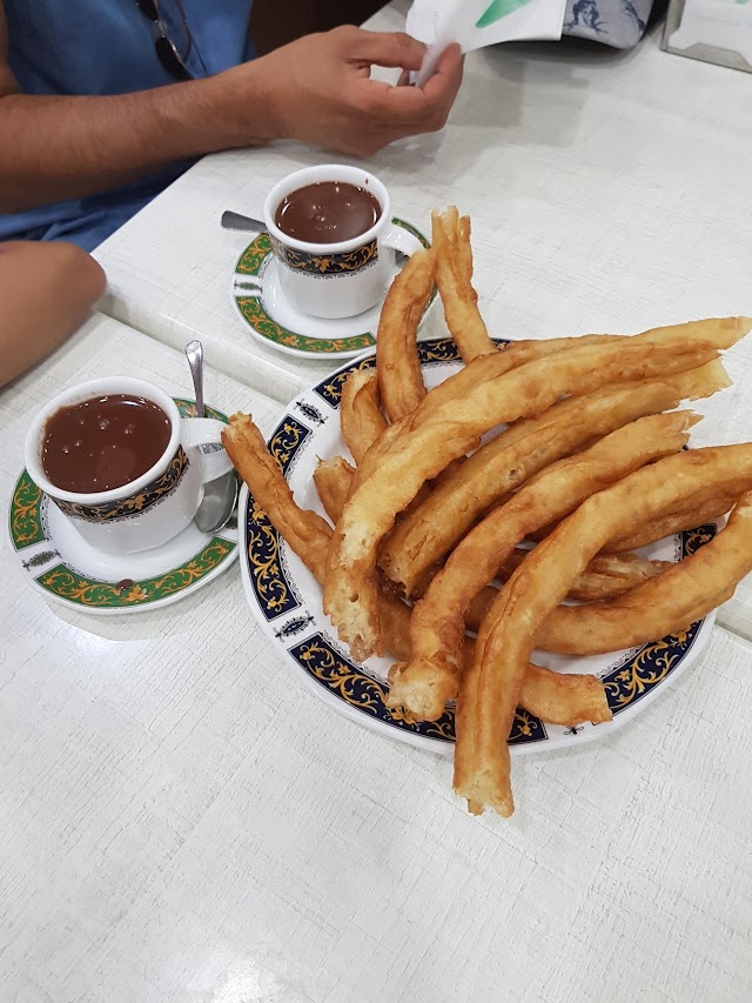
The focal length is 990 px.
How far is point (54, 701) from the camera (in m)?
0.576
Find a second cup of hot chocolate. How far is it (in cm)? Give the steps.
Pixel: (334, 239)
Edges: (316, 167), (353, 315)
Size in pixels = √((353 − 316)² + (315 − 167)²) = 153 px
True size ≈ 10.7 cm
Distance from the camera = focal length × true size ÷ size in pixels = 990 × 10.7 ÷ 153 = 69.2 cm
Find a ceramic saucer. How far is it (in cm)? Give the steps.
Pixel: (112, 572)
Edges: (13, 548), (229, 564)
Size in pixels = √((229 − 13)² + (564 − 548)²) = 217 px
True size ≈ 13.1 cm
Distance from the camera = focal length × true size ÷ size in pixels = 990 × 13.1 ÷ 217 = 59.8 cm
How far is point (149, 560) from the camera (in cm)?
60.6
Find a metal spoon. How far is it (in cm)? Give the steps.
Pixel: (223, 485)
Edges: (193, 341), (219, 527)
Size in pixels = √((219 − 193)² + (527 − 341)²) = 188 px
True size ≈ 11.8 cm
Distance from the camera = focal length × true size ÷ size in pixels = 990 × 11.8 ÷ 188 = 62.1 cm
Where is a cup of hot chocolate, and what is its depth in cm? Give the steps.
Pixel: (123, 461)
Edges: (29, 430), (201, 487)
Size in pixels = √((201 − 29)² + (487 − 430)²) = 181 px
True size ≈ 10.6 cm
Distance from the camera = focal length × true size ÷ size in pixels = 990 × 10.6 ÷ 181 = 58.0 cm
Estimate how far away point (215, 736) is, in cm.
56.2
